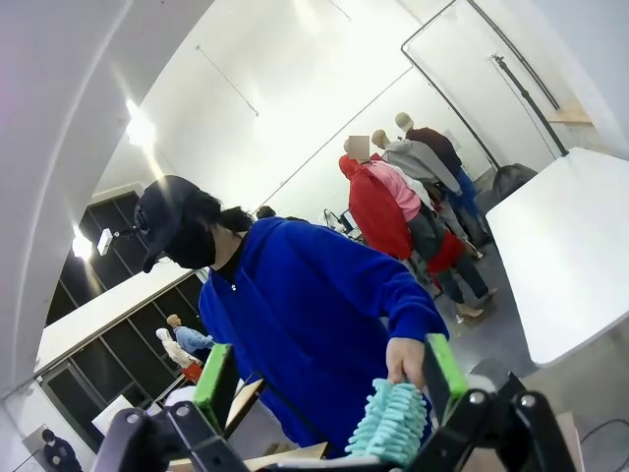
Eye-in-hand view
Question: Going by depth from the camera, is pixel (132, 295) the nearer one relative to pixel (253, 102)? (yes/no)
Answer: no

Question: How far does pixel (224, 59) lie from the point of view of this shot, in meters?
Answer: approximately 4.02 meters

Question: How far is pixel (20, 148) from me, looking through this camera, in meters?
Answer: approximately 1.20 meters

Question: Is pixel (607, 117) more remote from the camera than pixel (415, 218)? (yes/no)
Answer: no

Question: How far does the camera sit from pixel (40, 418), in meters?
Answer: approximately 4.08 meters

